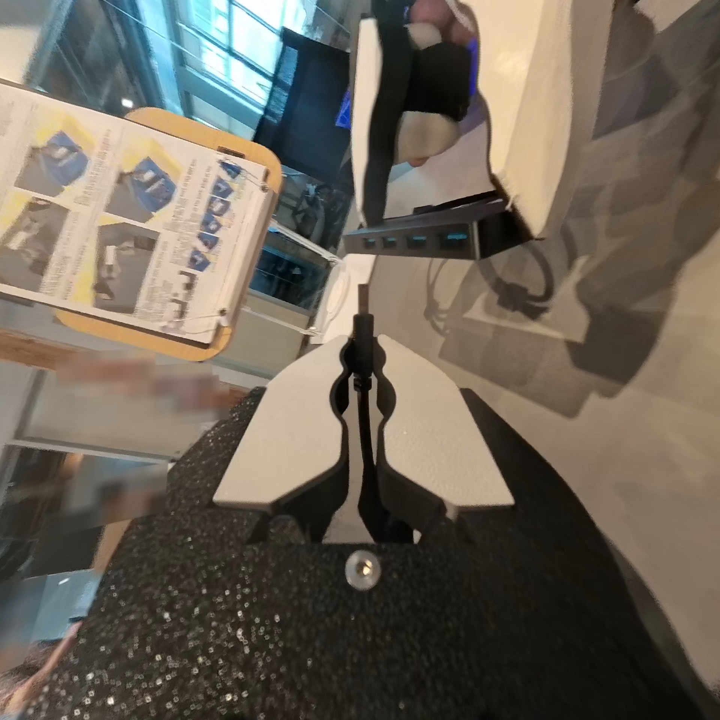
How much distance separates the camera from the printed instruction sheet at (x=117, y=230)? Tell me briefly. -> Estimated at 420mm.
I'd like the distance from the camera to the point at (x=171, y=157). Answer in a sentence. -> The camera is 438mm from the point at (x=171, y=157).
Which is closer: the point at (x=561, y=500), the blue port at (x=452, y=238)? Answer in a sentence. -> I'd say the point at (x=561, y=500).
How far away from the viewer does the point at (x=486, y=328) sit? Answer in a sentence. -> It's roughly 201mm from the lens.
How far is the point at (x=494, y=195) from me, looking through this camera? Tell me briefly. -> 199mm or so.
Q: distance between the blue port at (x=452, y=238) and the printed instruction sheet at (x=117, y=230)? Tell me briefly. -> Somewhere around 512mm.
